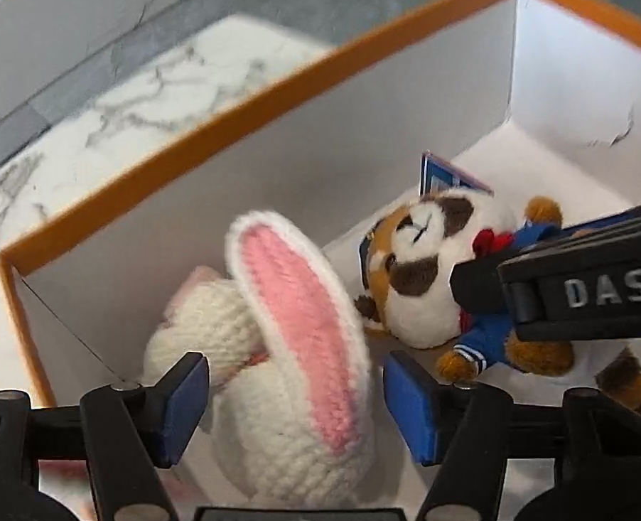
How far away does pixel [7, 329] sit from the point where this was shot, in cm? Its depth is about 29.8 centimeters.
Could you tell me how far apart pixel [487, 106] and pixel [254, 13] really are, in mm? Best guess: 1227 millimeters.
